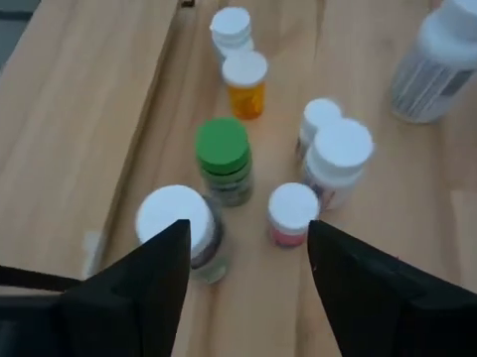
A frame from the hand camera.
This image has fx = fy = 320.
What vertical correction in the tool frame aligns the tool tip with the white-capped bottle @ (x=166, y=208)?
3.5 centimeters down

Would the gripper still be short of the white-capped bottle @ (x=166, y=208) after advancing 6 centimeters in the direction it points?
yes

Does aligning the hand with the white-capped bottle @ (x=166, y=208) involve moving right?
no

